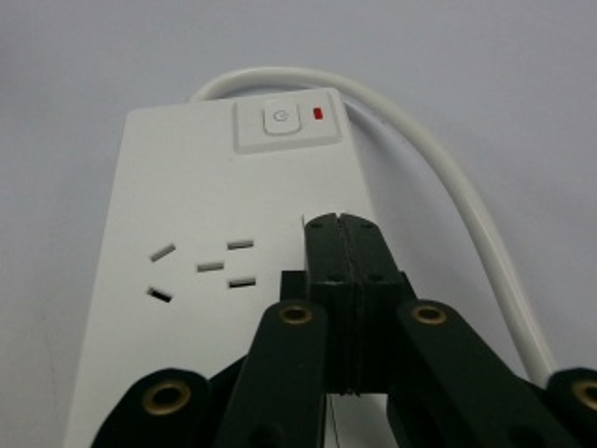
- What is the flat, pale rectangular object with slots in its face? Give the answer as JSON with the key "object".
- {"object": "power strip"}
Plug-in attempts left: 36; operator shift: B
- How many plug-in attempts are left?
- 36 attempts
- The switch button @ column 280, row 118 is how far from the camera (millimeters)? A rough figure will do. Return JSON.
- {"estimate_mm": 147}
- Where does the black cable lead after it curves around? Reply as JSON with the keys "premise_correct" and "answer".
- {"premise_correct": false, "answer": "The cable is white, not black; it curves round to the right and goes down behind the gripper."}
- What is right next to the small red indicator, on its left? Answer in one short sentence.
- The switch button is just to the left of the red indicator.
